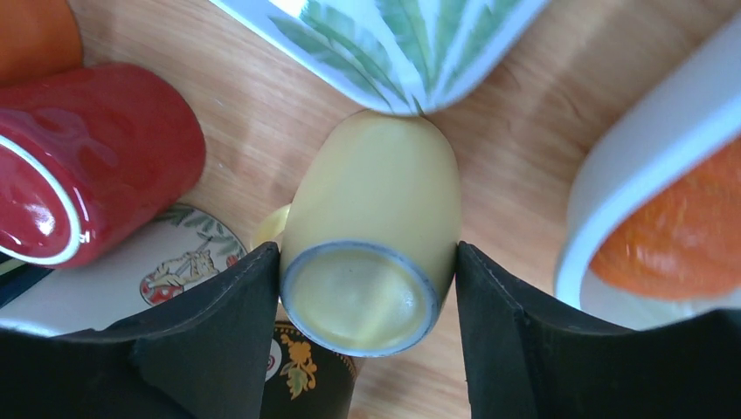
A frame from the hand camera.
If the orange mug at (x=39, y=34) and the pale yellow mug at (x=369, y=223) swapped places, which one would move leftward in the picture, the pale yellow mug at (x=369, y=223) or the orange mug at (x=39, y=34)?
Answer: The pale yellow mug.
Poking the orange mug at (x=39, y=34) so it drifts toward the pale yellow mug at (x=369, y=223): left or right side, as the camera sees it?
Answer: Left.
